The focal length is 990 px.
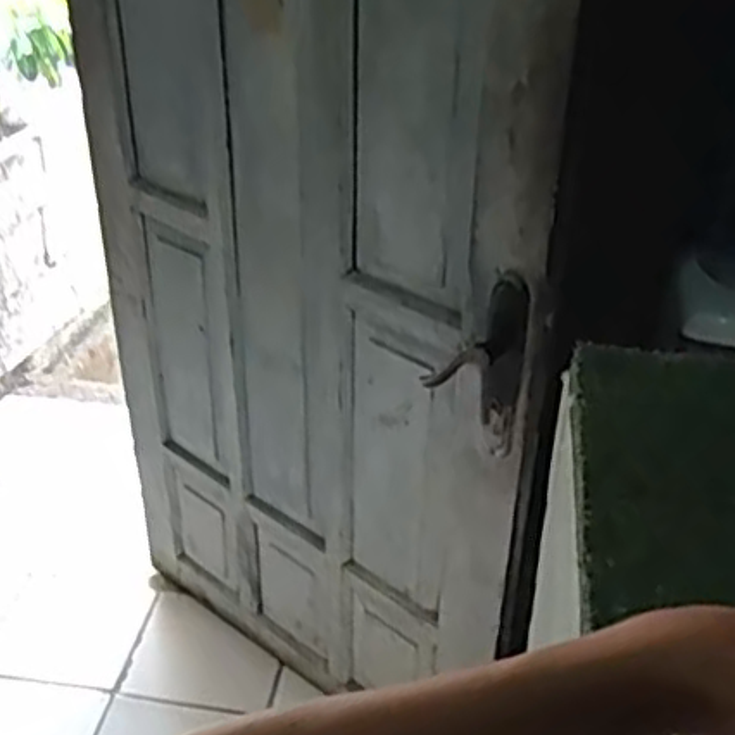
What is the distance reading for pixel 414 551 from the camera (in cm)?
152.0

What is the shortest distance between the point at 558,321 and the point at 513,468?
202mm

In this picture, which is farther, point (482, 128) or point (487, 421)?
point (487, 421)

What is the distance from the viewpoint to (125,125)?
1592mm

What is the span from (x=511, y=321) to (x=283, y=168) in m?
0.421

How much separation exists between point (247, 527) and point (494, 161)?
37.48 inches

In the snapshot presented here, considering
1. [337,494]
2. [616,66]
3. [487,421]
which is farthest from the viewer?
[337,494]

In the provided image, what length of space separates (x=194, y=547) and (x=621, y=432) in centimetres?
147.0

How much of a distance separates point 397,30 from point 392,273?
0.289 m

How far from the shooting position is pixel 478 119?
3.675 feet

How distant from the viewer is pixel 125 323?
6.073 feet

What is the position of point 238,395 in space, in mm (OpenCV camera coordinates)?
(-226, 51, 1714)

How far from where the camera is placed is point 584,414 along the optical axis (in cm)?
76.3

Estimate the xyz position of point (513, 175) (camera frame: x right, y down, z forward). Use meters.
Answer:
(0.151, -0.200, 1.106)

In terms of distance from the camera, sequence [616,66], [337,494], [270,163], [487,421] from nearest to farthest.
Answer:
1. [616,66]
2. [487,421]
3. [270,163]
4. [337,494]

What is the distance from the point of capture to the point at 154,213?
64.81 inches

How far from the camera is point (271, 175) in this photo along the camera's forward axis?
4.642 feet

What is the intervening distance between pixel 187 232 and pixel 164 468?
57.2cm

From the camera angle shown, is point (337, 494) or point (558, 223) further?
point (337, 494)

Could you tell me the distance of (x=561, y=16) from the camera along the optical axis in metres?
0.987

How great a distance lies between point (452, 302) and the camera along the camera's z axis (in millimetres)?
1235

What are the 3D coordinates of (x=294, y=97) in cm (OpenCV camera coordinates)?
(-9.9, -34.4, 132.1)

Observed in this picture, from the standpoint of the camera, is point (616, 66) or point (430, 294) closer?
point (616, 66)
